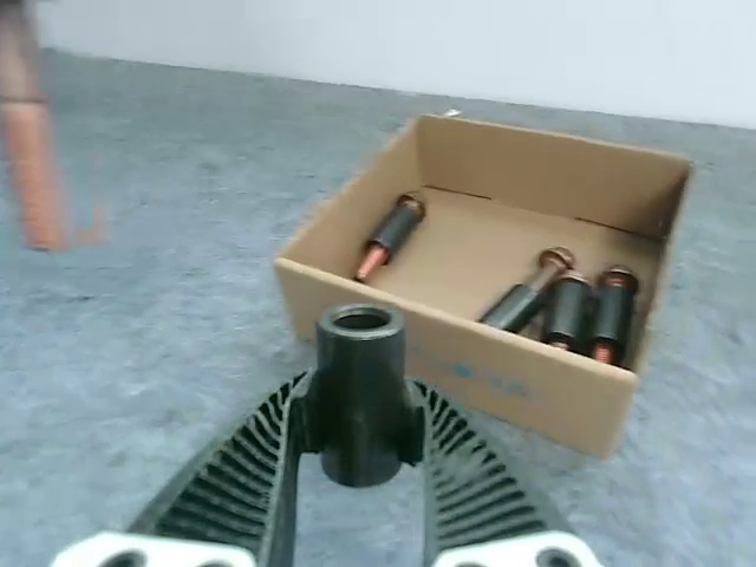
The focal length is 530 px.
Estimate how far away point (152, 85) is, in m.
0.523
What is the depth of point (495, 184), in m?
0.329
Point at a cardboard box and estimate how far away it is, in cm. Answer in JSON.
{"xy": [513, 194], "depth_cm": 32.7}
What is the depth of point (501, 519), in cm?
8.2
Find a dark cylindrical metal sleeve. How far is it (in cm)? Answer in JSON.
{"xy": [358, 380], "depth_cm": 10.6}
